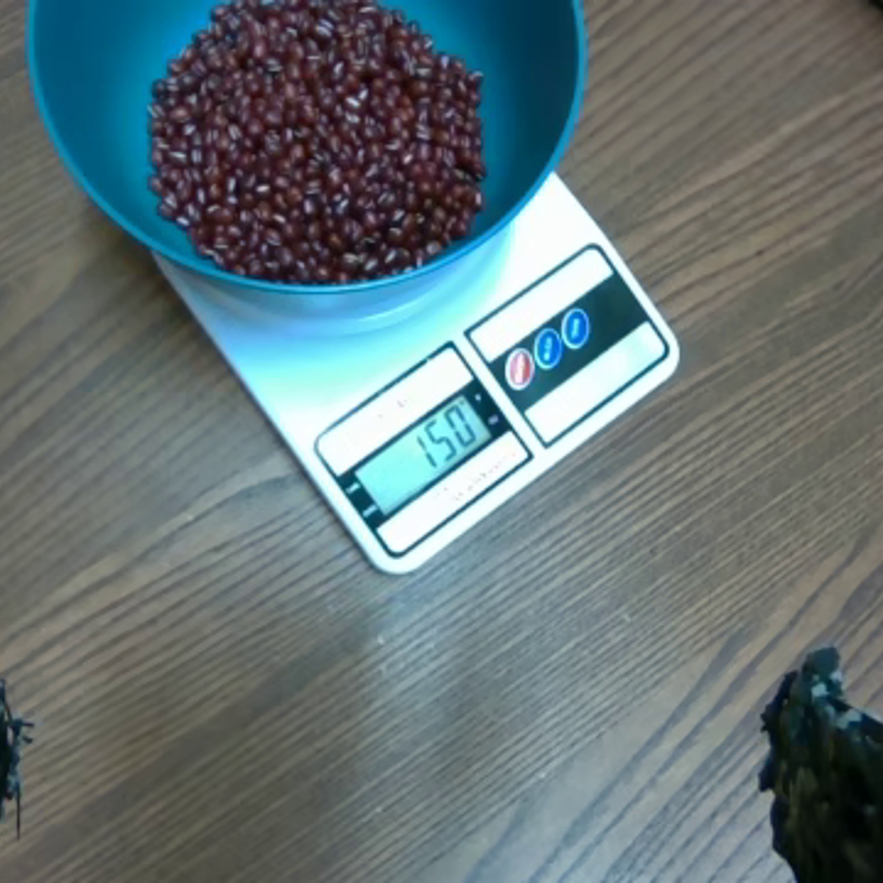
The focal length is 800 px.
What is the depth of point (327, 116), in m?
0.278
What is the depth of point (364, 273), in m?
0.278
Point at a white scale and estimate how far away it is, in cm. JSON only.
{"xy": [432, 388], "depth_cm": 30.5}
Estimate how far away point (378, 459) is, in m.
0.300
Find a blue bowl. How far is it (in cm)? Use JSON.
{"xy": [106, 45], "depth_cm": 26.2}
